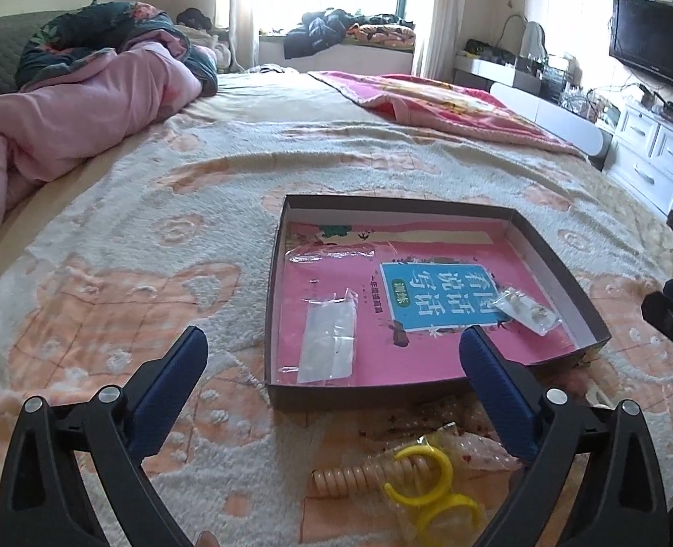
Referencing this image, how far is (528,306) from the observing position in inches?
10.21

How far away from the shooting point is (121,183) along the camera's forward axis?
399mm

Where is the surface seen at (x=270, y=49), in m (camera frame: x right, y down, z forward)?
(-0.559, -1.891, 2.098)

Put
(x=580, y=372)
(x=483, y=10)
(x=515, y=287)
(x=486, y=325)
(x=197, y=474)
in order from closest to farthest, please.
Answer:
(x=197, y=474)
(x=580, y=372)
(x=486, y=325)
(x=515, y=287)
(x=483, y=10)

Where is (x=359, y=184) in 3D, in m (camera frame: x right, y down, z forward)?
(0.035, -0.131, 0.447)

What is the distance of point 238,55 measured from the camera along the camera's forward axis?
1930 millimetres

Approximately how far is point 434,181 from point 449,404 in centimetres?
39.3

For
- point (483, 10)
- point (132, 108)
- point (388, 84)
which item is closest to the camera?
point (132, 108)

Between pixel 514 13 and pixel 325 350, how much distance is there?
3.294m

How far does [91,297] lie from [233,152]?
0.367 m

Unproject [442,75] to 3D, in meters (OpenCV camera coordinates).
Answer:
(1.010, -1.817, 2.347)

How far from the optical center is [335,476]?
0.497ft

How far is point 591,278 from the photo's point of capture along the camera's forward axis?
32.0 cm

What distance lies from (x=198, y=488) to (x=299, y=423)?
82 millimetres

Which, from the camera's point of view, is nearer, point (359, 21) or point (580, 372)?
point (580, 372)

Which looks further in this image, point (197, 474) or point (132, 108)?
point (132, 108)

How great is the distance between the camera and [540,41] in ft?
5.241

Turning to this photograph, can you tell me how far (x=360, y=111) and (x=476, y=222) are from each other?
0.555m

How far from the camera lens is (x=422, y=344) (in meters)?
0.242

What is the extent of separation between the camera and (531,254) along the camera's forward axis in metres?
0.333

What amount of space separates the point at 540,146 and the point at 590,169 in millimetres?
204

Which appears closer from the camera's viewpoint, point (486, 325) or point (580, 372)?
point (580, 372)

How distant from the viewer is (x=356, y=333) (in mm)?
246
